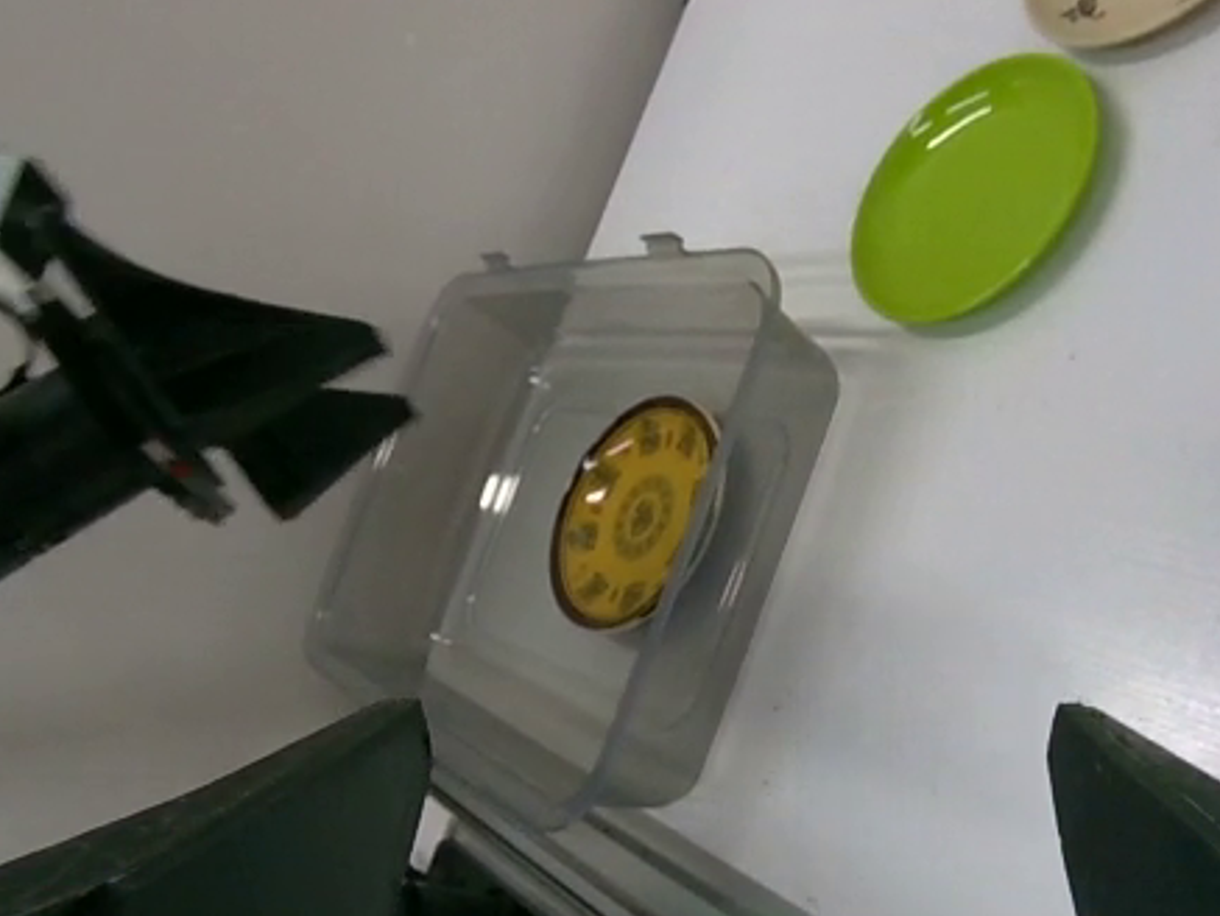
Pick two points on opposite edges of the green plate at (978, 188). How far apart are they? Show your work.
Physical span ≈ 15.0 cm
Edge pixels: (871, 305), (1081, 73)
Span in the image = √((1081 - 871)² + (305 - 73)²) = 313 px
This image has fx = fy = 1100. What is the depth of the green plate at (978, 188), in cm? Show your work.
Distance = focal length × physical span / span in the image = 1100 × 15.0 / 313 = 52.7 cm
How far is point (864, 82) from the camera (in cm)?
67.6
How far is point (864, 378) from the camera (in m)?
0.591
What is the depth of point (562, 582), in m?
0.697
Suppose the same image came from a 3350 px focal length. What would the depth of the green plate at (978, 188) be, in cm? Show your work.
Distance = focal length × physical span / span in the image = 3350 × 15.0 / 313 = 160.5 cm
